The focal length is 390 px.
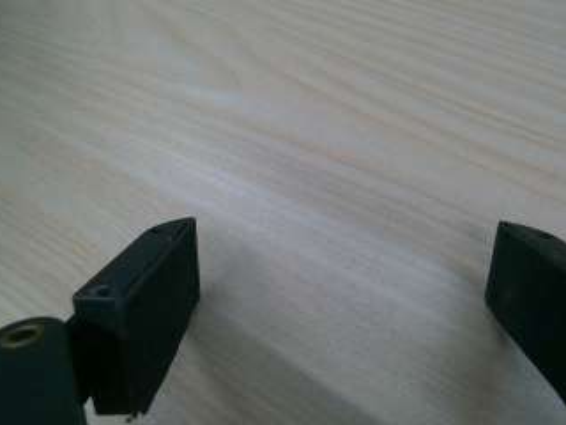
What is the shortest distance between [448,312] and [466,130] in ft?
0.214

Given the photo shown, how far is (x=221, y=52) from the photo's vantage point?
153mm

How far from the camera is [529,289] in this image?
72 mm

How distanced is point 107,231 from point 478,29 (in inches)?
6.31

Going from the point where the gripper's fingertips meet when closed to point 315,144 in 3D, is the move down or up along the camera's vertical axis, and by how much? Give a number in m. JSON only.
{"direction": "up", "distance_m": 0.029}

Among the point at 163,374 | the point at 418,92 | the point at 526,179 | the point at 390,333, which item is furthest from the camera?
the point at 418,92

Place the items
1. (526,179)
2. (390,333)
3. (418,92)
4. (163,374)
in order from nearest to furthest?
1. (163,374)
2. (390,333)
3. (526,179)
4. (418,92)

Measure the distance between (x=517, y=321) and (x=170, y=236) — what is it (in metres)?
0.073

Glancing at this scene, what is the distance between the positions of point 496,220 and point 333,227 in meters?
0.049

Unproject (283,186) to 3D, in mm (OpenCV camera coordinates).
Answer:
(0, -8, 121)

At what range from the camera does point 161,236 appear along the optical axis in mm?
80

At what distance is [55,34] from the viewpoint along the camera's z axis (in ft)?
0.532

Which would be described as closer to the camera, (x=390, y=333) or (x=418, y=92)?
(x=390, y=333)

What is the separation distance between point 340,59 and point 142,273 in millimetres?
117

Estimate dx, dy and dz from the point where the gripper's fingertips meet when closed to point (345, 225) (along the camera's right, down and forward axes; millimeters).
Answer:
(3, -3, 2)

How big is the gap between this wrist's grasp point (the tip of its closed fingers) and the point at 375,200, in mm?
17

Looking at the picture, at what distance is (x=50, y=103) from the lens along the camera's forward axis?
143 millimetres

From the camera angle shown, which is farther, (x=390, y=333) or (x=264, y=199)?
(x=264, y=199)

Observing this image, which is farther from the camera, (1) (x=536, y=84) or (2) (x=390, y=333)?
(1) (x=536, y=84)

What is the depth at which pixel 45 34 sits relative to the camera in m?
0.163

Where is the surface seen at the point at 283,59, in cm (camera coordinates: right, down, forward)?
(0.1, -6.0, 14.9)

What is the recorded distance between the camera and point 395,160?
12.4cm

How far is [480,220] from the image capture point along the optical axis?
11.2 cm

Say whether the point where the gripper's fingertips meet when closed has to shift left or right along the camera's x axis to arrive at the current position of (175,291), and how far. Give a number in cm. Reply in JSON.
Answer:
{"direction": "left", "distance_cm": 3.7}

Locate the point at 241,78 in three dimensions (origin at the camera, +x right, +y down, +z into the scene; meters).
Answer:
(-0.015, -0.050, 0.145)

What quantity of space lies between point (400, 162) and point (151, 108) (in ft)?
0.292

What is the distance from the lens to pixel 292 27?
159 millimetres
